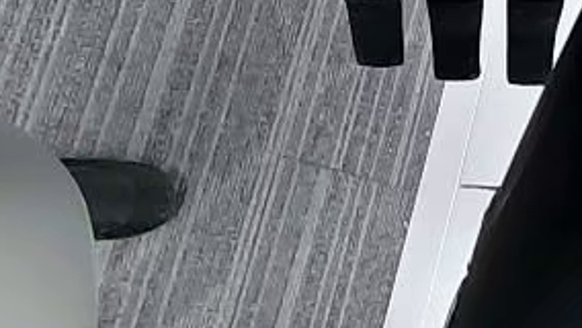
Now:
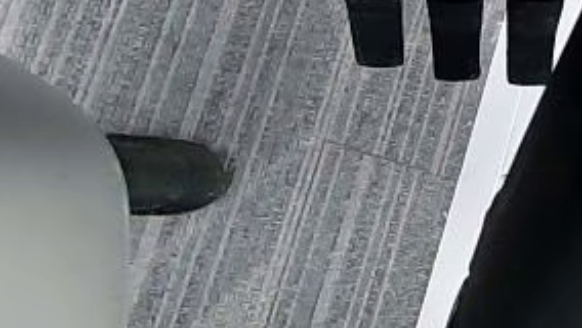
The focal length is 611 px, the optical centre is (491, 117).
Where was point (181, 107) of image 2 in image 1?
[127, 128]
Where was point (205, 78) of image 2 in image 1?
[152, 98]
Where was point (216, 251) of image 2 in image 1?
[169, 273]
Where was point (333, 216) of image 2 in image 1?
[290, 232]
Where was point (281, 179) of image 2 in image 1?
[236, 197]
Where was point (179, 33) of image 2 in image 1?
[123, 53]
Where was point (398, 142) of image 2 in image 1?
[355, 154]
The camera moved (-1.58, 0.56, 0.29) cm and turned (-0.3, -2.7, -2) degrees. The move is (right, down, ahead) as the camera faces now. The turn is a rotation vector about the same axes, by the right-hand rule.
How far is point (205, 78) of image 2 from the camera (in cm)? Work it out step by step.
In image 1: (152, 98)
Lens distortion: small
Without the rotation = (152, 98) rotated by (0.3, 2.7, 2) degrees = (190, 84)
Shift in x = 190 - 205 = -15 px
Pixels from centre = 190 - 491 = -301 px
Depth = (focal length × move right - pixels from centre × move ahead) / shift = (611 × (-1.58) - (-301) × 0.29) / (-15) = (-965.38 - (-87.29)) / (-15) = -878.09 / (-15) = 58.5 cm
